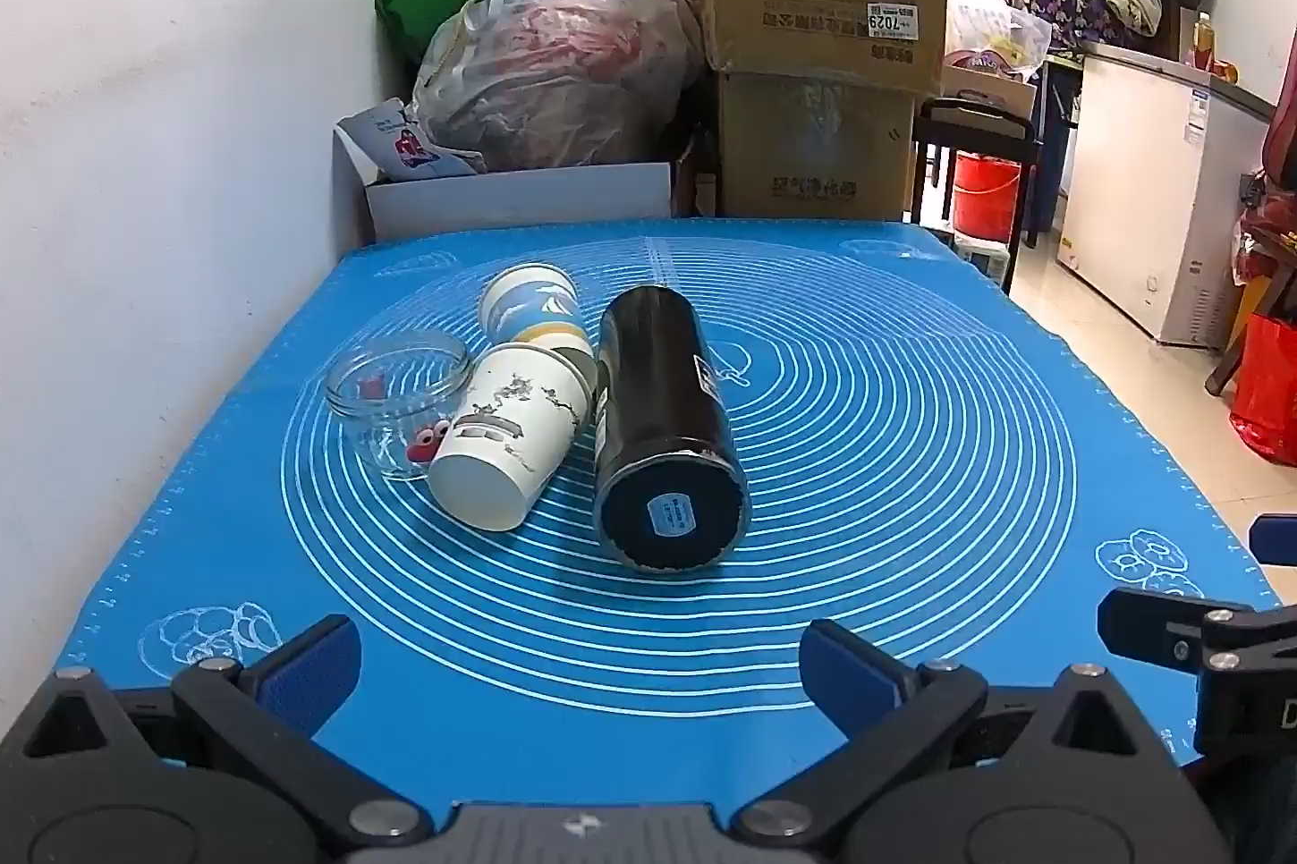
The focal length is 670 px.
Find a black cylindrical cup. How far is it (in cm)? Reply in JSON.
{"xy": [661, 427], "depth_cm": 28.4}
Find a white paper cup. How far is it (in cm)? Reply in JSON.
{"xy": [506, 436], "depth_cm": 31.0}
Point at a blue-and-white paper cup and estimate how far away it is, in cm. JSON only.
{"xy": [531, 305], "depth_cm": 40.8}
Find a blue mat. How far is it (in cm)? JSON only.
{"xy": [894, 452], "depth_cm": 36.2}
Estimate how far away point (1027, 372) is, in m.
0.43
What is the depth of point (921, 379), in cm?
42.5
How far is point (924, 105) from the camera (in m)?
0.71
